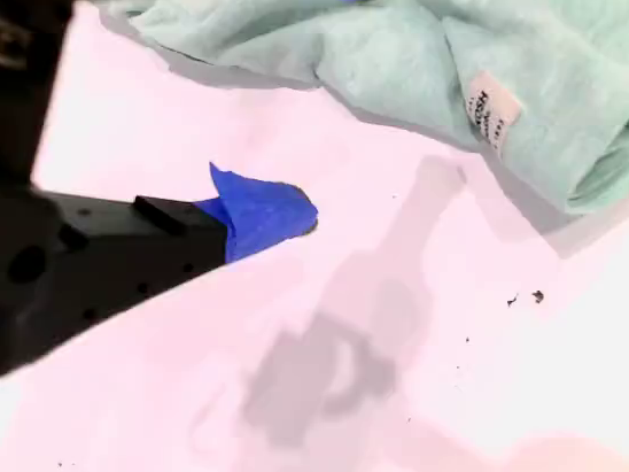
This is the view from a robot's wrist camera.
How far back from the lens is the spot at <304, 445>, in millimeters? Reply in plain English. The camera sees the spot at <304, 445> at a depth of 159 mm.
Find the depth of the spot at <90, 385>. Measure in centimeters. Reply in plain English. The camera sees the spot at <90, 385> at a depth of 21.7 cm.
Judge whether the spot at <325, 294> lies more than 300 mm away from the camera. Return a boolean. false
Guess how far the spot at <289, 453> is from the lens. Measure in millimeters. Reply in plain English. Seen from the camera, the spot at <289, 453> lies at a depth of 160 mm.
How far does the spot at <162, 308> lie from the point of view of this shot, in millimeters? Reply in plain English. In this image, the depth of the spot at <162, 308> is roughly 205 mm.
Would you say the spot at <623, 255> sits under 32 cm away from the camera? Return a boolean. true
